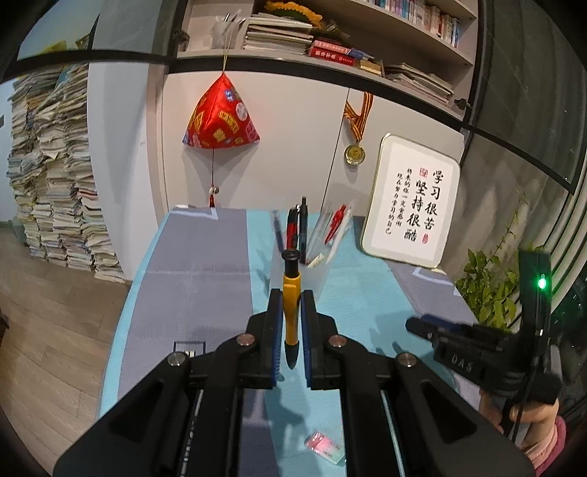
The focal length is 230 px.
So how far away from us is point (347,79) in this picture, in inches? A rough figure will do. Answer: 20 in, roughly.
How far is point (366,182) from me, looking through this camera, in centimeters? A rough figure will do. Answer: Maybe 71 cm.
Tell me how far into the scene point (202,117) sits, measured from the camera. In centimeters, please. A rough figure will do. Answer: About 40 cm from the camera.
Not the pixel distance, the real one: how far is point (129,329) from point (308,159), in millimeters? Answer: approx 610 mm
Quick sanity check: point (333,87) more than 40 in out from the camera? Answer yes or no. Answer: no
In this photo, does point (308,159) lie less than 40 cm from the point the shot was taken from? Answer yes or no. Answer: no
